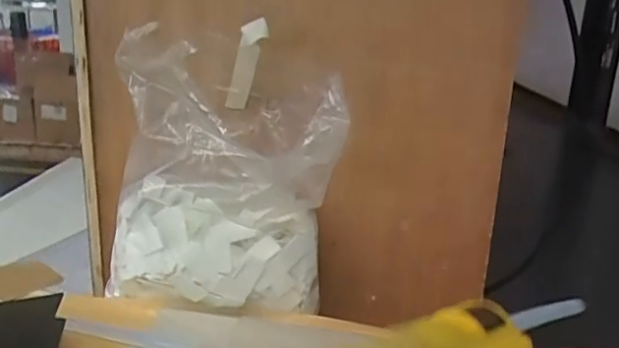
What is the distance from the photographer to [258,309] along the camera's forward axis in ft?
1.61

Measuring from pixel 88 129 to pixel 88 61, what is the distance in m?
0.07

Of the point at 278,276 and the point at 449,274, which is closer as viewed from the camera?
the point at 278,276

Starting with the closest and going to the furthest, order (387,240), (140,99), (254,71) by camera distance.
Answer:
(140,99)
(254,71)
(387,240)

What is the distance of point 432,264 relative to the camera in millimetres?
567

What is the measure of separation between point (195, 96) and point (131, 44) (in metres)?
0.07

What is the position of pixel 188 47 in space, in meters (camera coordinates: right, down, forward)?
(-0.107, -0.111, 0.492)

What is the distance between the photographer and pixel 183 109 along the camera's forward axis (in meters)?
0.44

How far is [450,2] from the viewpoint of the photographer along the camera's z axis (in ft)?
2.49

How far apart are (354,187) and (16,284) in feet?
1.10

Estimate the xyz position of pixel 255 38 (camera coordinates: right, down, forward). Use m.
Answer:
(-0.045, -0.115, 0.475)

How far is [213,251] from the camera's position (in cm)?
46.8

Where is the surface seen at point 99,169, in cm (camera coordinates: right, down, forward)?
(-21.4, -0.5, 57.1)

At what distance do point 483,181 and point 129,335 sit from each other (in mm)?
355

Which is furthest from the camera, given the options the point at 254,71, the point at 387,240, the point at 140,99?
the point at 387,240

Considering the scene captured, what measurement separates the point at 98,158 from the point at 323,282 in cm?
26.1

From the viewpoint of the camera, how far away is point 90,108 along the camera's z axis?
0.55 metres

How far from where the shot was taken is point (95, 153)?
566 mm

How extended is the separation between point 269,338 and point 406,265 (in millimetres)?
181

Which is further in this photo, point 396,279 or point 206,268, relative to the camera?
point 396,279

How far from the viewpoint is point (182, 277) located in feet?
1.53

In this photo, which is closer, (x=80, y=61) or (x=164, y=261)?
(x=164, y=261)

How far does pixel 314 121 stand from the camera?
1.531 ft
